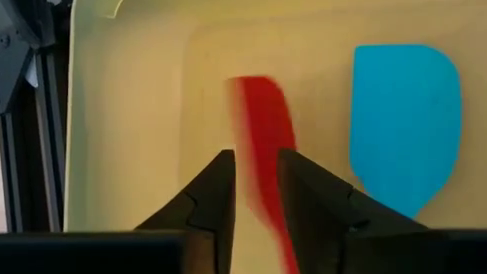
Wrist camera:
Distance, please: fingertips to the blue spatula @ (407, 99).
7 cm
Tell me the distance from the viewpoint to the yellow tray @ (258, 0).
17 cm
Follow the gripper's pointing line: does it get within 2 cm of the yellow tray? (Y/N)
N
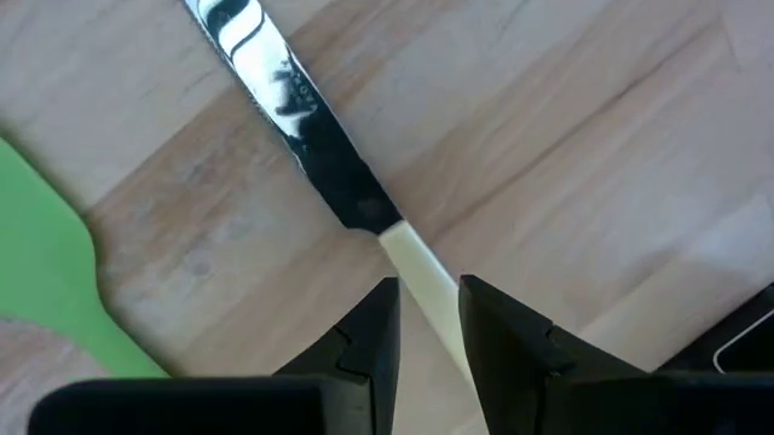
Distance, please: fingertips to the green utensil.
10 cm
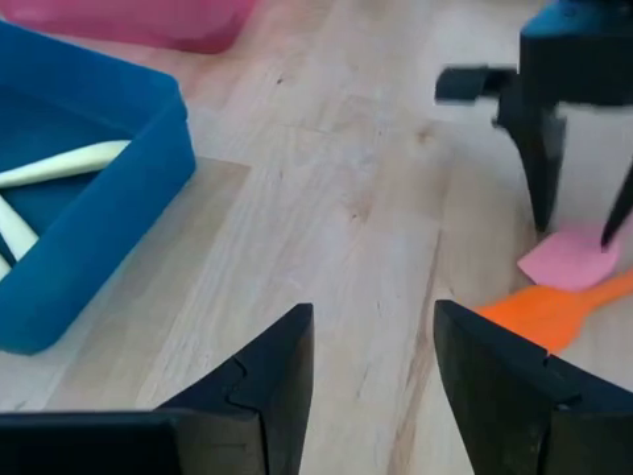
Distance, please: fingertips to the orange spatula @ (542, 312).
18 cm
